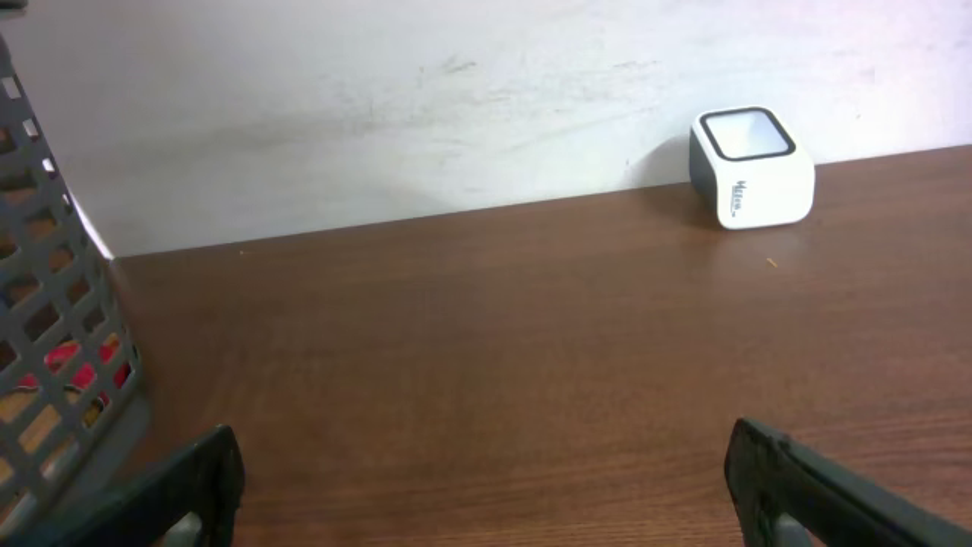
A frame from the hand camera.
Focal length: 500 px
Measured along the approach axis, the fingertips are short of the grey basket at (66, 392) by 6.5 in.
The left/right displacement of the grey basket at (66, 392) relative to the tool tip is 10.2 in to the left.
